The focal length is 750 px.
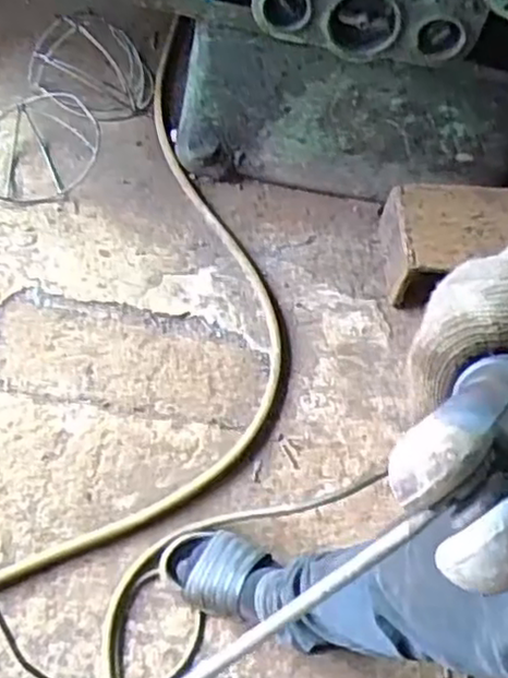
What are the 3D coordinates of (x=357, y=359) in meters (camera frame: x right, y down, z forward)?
(0.181, 0.036, 1.322)

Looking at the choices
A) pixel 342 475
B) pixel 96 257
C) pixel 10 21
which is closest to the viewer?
pixel 342 475

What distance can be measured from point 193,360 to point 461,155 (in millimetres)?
652

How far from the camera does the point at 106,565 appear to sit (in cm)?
109.0

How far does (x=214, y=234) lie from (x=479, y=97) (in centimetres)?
53.9

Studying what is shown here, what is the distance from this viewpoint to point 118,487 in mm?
1148

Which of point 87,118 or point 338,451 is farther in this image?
point 87,118

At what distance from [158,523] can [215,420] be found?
7.62 inches

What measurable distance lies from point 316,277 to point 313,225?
0.13 metres

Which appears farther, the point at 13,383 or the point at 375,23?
the point at 13,383

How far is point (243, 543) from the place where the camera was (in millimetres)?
1091

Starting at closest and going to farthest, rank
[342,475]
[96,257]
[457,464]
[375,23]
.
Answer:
1. [457,464]
2. [375,23]
3. [342,475]
4. [96,257]

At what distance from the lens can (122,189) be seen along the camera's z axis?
143.2 centimetres

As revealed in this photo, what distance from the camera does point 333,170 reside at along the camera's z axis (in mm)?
1475

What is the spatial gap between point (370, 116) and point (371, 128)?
2.7 cm

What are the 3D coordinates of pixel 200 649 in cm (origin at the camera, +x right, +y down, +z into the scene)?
(-7.6, 43.1, 106.6)

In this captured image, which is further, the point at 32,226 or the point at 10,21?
the point at 10,21

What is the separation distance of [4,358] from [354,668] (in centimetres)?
71.7

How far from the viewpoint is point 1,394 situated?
1.20 m

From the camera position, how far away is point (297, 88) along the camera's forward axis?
4.406 feet

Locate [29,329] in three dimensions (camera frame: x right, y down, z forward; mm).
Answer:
(-382, -17, 1265)

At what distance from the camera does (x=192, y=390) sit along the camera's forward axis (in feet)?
4.12

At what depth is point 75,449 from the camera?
117.5cm
